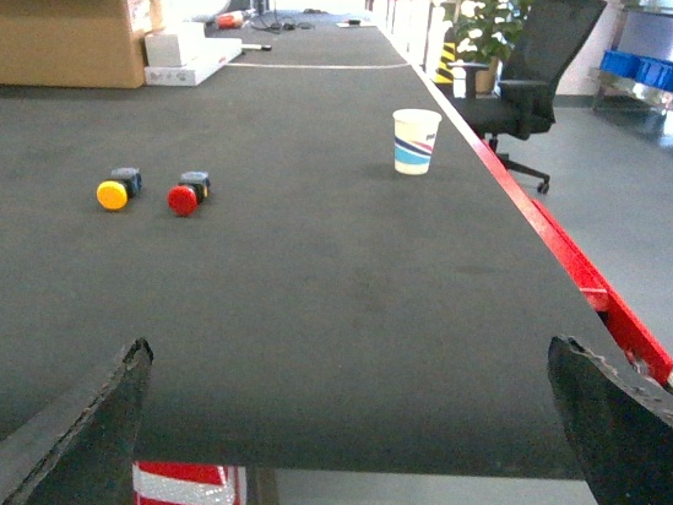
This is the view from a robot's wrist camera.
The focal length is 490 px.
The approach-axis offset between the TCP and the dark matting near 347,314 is 30.5 cm.
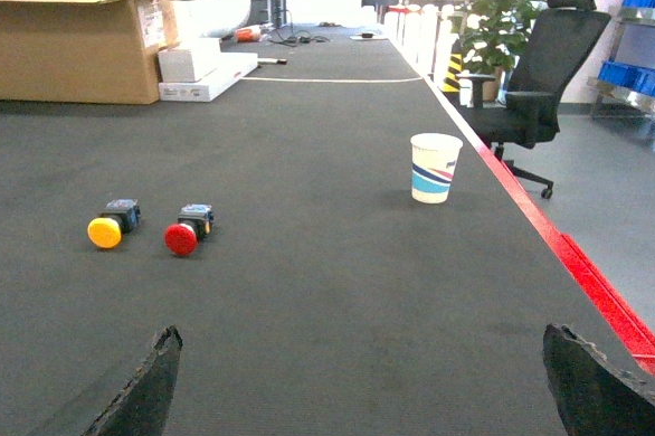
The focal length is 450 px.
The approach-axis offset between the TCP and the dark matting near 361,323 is 26.9 cm.
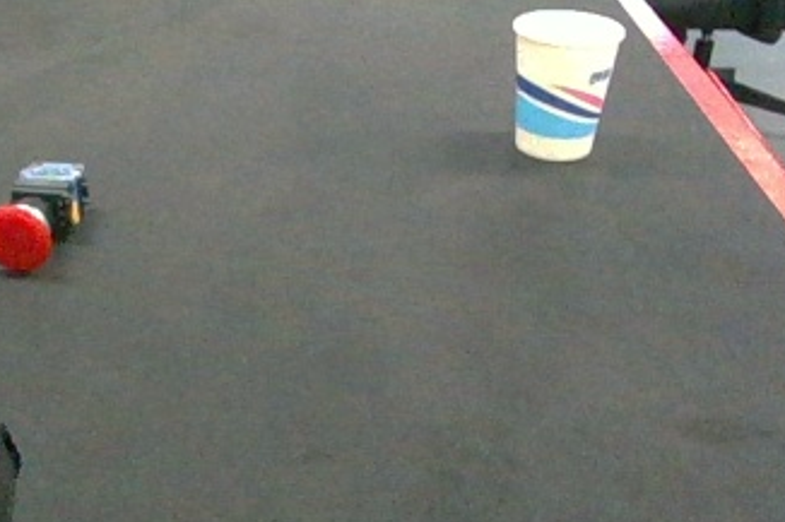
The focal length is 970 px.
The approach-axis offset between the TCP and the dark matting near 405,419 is 26.8 cm.
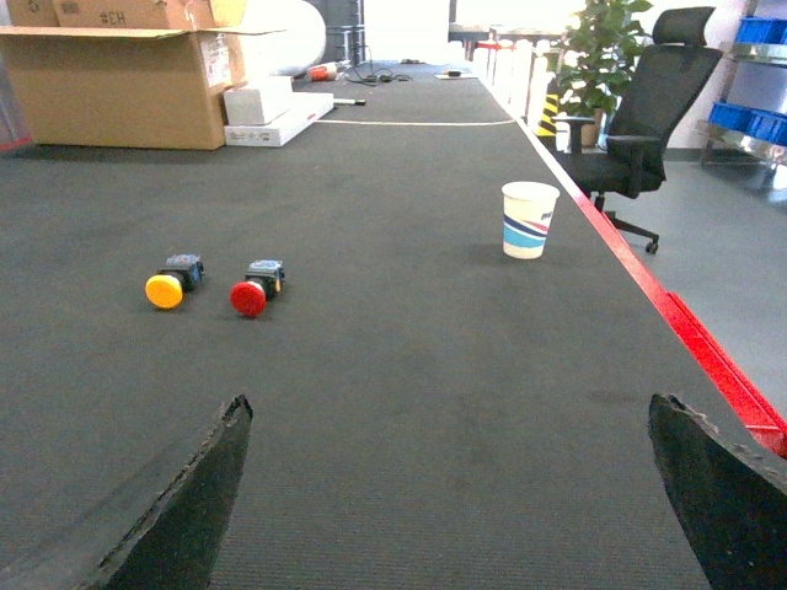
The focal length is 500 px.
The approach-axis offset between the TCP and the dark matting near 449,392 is 26.7 cm.
